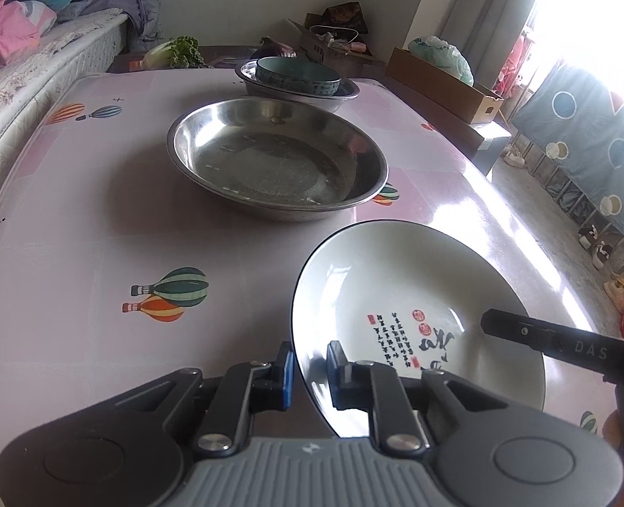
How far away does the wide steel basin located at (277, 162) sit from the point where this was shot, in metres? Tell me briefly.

Roughly 0.305 m.

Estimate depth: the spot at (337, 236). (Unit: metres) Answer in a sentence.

It's about 0.198 m away.

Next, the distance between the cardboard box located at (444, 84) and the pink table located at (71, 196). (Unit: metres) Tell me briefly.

roughly 1.092 m

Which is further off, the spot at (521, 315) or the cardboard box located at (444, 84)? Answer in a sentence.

My answer is the cardboard box located at (444, 84).

